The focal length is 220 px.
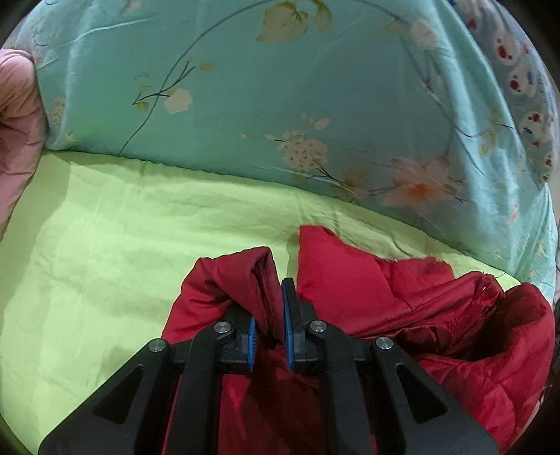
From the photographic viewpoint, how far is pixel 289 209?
0.241 meters

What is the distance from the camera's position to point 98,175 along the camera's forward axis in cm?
20.7

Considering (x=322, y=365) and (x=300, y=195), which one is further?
(x=300, y=195)

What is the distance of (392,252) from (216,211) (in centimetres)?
24.0

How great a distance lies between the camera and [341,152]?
215mm

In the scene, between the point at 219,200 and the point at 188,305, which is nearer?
the point at 188,305

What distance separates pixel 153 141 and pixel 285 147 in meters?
0.162

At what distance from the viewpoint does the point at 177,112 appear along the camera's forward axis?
0.631 ft

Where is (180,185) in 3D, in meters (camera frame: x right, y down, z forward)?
(-0.102, -0.050, 0.229)

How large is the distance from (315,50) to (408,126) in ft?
0.387

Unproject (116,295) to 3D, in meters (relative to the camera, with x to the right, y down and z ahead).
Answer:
(-0.152, 0.066, 0.166)

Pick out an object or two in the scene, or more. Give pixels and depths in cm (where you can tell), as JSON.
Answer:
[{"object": "lime-green bed sheet", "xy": [105, 245], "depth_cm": 18.2}, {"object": "pink quilt", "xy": [18, 133]}, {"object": "red padded jacket", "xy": [354, 291], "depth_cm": 18.6}, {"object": "big turquoise floral quilt", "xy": [280, 105], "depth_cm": 18.1}]

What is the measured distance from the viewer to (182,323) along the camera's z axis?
0.109 metres

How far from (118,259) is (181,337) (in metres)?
0.134

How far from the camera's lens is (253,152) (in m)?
0.229

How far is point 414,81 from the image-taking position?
12.9 cm

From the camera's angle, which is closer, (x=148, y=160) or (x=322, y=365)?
(x=322, y=365)

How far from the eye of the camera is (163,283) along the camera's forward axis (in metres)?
0.186
